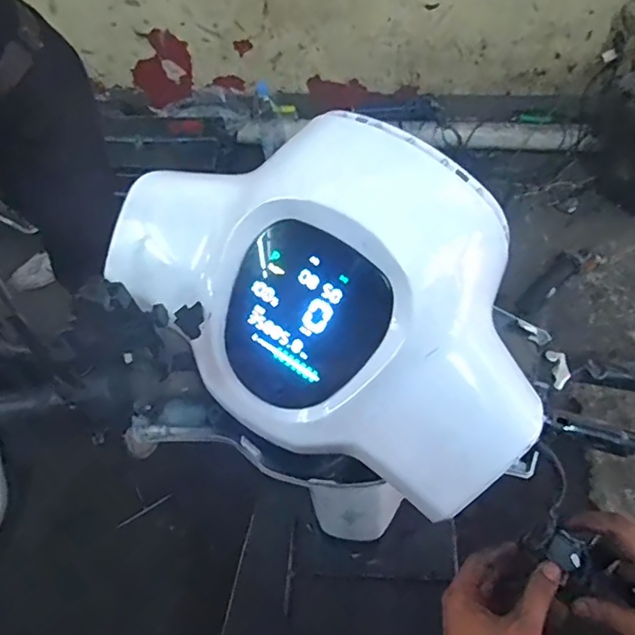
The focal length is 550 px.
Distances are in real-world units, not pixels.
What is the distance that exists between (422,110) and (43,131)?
1.178m

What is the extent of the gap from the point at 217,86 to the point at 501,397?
1706 millimetres

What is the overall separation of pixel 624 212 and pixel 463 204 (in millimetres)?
1441

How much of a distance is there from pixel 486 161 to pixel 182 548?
4.736 feet

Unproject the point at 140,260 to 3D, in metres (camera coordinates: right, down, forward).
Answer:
(-0.135, -0.045, 0.423)

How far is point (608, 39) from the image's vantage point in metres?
1.457

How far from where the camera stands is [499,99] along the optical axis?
5.587 ft

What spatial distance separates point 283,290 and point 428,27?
4.788 feet

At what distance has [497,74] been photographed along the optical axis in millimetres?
1633

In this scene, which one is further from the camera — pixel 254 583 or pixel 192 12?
pixel 192 12

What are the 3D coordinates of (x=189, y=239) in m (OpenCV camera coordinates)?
(-0.096, -0.059, 0.412)

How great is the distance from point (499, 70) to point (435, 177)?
1.488 m

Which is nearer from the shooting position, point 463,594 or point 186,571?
point 463,594

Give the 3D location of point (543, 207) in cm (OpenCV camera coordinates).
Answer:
(70.5, -34.5, 167.0)

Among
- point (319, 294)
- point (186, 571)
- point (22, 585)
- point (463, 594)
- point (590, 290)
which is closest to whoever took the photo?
point (319, 294)

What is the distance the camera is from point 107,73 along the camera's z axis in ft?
5.904

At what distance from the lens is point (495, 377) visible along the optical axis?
387mm

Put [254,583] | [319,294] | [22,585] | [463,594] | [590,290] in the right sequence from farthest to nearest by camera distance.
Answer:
[590,290]
[22,585]
[254,583]
[463,594]
[319,294]

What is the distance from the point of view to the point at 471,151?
1775 mm

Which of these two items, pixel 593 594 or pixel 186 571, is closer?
pixel 593 594

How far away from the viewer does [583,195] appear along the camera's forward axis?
1.625 meters

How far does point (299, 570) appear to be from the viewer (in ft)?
3.299

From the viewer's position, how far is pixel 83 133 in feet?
3.280
